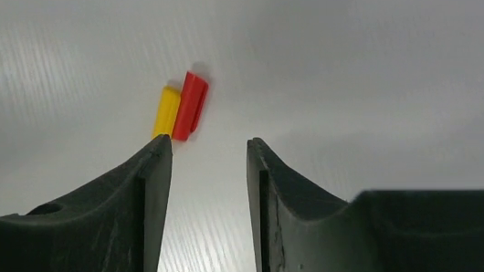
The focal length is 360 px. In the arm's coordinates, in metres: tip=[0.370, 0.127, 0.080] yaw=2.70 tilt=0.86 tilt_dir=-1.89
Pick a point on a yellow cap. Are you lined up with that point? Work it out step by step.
Yellow cap: at (171, 96)
Where the gripper would land, going straight down: (235, 125)
Gap right in the picture ≈ -0.037 m
Gap up in the picture ≈ 0.018 m
Picture right, in the arm's axes = (cos(yaw), sin(yaw)) = (cos(2.70), sin(2.70)) = (-0.904, 0.427)
Picture up, in the arm's axes = (-sin(yaw), cos(yaw)) = (-0.427, -0.904)
Move = gap right × picture right + gap up × picture up = -0.037 × (-0.904, 0.427) + 0.018 × (-0.427, -0.904) = (0.026, -0.032) m
Target = tip + move = (0.370, 0.127) + (0.026, -0.032) = (0.396, 0.095) m
Length of the move = √(0.026² + (-0.032)²) = 0.041 m
Lined up (within 0.02 m)? 0.041 ≥ 0.02, so no
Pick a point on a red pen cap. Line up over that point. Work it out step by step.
Red pen cap: at (194, 89)
Where the gripper would land, going straight down: (235, 125)
Gap right in the picture ≈ -0.023 m
Gap up in the picture ≈ 0.021 m
Picture right, in the arm's axes = (cos(yaw), sin(yaw)) = (cos(2.70), sin(2.70)) = (-0.904, 0.427)
Picture up, in the arm's axes = (-sin(yaw), cos(yaw)) = (-0.427, -0.904)
Move = gap right × picture right + gap up × picture up = -0.023 × (-0.904, 0.427) + 0.021 × (-0.427, -0.904) = (0.012, -0.029) m
Target = tip + move = (0.370, 0.127) + (0.012, -0.029) = (0.382, 0.098) m
Length of the move = √(0.012² + (-0.029)²) = 0.031 m
Lined up already (within 0.02 m)? 0.031 ≥ 0.02, so no
